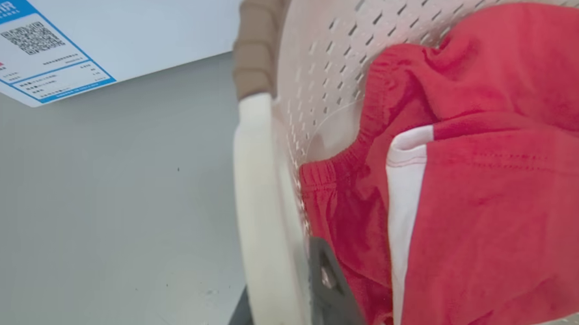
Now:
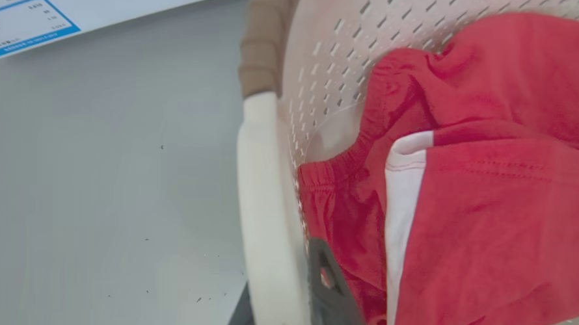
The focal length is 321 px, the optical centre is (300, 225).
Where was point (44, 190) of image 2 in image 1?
[100, 216]
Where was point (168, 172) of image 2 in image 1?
[204, 193]
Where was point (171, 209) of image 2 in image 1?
[208, 226]
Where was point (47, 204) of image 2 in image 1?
[103, 227]
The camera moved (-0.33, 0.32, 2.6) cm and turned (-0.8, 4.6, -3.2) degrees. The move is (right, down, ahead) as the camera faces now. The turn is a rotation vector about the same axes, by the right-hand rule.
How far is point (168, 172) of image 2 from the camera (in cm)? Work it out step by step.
Match in image 1: (204, 193)
Lens distortion: small
Corrected for the turn = (204, 193) rotated by (0.8, -4.6, 3.2) degrees = (177, 181)
Shift in x = 177 - 168 = 9 px, too small to triangulate
Estimated depth: about 22.8 cm
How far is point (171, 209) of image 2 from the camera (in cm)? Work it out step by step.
Match in image 1: (208, 226)
Lens distortion: small
Corrected for the turn = (208, 226) rotated by (0.8, -4.6, 3.2) degrees = (180, 215)
Shift in x = 180 - 171 = 9 px, too small to triangulate
Estimated depth: about 22.9 cm
